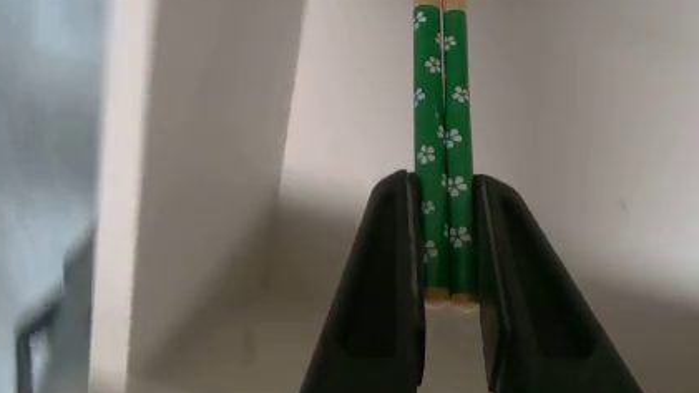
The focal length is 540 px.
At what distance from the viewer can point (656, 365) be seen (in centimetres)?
29.7

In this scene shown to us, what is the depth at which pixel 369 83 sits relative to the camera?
1.040ft

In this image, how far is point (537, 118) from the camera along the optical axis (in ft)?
0.95

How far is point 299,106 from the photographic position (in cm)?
33.4

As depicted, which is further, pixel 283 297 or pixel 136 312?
pixel 283 297

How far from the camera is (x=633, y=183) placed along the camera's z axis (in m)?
0.28

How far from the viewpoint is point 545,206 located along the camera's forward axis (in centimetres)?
29.9

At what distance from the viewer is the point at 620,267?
0.29m

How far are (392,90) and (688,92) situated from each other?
157 mm

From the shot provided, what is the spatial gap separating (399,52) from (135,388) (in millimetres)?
215

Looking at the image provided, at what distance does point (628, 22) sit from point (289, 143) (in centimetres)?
20.2

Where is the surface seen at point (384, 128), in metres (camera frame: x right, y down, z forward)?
(0.021, -0.040, 0.320)

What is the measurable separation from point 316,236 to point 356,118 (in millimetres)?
79

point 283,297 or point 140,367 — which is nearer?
point 140,367

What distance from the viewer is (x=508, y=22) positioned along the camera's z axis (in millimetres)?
283

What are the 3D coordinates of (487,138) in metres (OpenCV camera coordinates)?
(0.078, -0.033, 0.300)

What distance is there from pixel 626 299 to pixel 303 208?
20.1 cm

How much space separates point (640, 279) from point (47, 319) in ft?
2.07

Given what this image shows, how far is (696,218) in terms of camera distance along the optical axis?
0.27 meters

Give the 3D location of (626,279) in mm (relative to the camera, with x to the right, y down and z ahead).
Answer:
(158, 47, 293)
